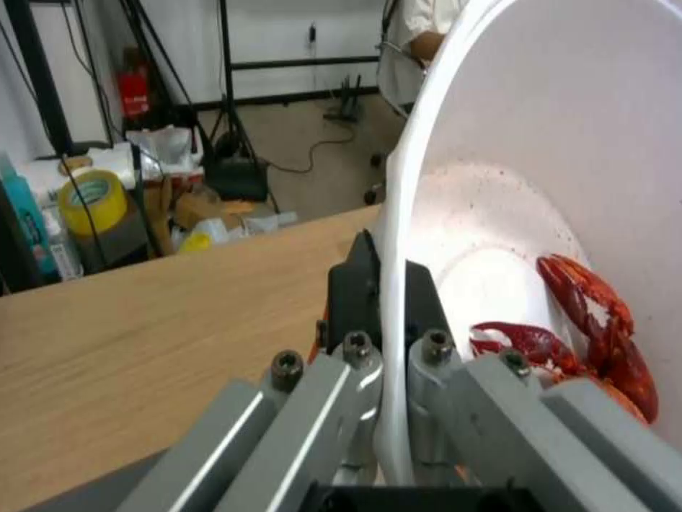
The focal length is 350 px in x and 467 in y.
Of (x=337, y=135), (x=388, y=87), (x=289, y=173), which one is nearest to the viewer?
(x=388, y=87)

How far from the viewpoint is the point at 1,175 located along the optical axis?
2.205 ft

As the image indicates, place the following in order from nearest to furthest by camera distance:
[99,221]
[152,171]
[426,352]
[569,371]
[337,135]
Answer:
[426,352], [569,371], [99,221], [152,171], [337,135]

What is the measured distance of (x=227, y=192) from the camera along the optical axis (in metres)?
1.915

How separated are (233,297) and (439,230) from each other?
420 millimetres

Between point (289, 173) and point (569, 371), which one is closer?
point (569, 371)

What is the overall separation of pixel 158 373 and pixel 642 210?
1.652ft

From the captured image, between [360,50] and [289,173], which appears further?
[360,50]

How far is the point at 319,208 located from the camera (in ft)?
6.814

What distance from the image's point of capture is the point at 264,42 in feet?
8.331

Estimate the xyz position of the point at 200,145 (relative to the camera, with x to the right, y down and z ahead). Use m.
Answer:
(-0.780, -0.461, 1.937)

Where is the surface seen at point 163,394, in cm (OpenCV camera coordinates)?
(-22.5, 13.1, 43.9)

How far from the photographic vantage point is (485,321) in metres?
0.193

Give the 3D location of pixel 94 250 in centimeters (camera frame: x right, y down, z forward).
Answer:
(-54.4, -0.9, 76.4)

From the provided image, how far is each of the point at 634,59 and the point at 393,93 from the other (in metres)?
1.809

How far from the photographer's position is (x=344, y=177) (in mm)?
2315

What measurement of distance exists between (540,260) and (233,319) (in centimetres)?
42.6

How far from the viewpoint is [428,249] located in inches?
7.76

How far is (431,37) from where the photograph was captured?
1596 mm

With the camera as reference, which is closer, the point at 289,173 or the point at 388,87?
the point at 388,87

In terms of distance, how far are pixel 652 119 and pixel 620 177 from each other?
1.06 inches

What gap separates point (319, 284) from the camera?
0.586 metres

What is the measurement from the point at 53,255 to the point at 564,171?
3.041 ft
